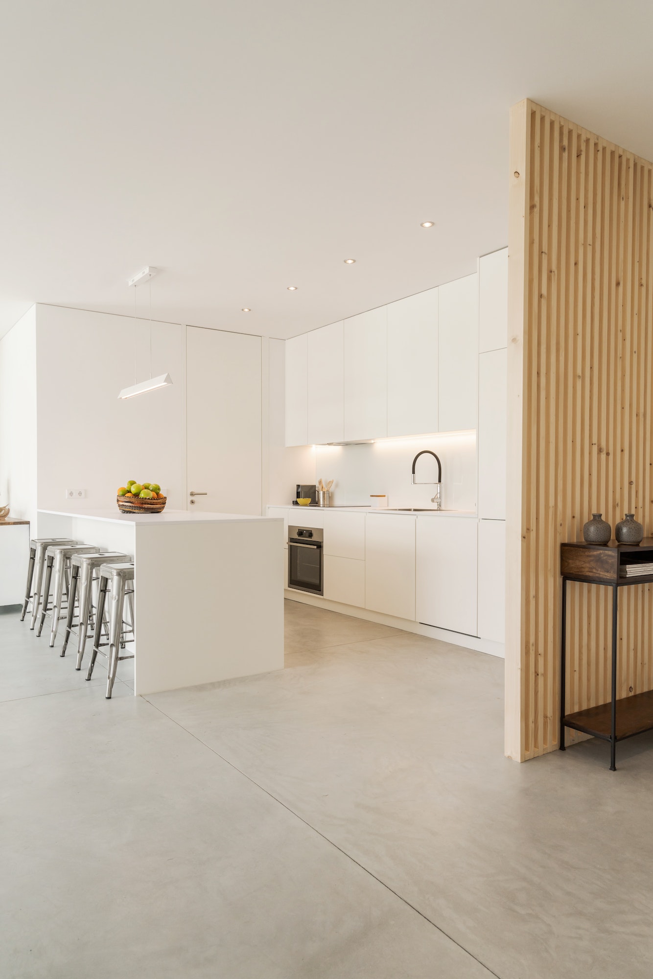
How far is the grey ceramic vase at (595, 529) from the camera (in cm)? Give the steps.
Edge pixels: (596, 513), (596, 544)
Real size ≈ 13.0 cm
Apparent size = 544 − 513 = 31 px
Focal length ≈ 650 px
Depth = focal length × real size / apparent size = 650 × 13.0 / 31 = 272.6 cm
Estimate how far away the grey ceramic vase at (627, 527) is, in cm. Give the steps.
Edge pixels: (630, 513), (630, 544)
Real size ≈ 13.2 cm
Apparent size = 544 − 513 = 31 px
Depth = focal length × real size / apparent size = 650 × 13.2 / 31 = 276.8 cm
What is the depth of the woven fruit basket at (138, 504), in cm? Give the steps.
Edge pixels: (116, 502), (166, 503)
Real size ≈ 35.3 cm
Apparent size = √((166 − 116)² + (503 − 502)²) = 50 px
Depth = focal length × real size / apparent size = 650 × 35.3 / 50 = 458.9 cm
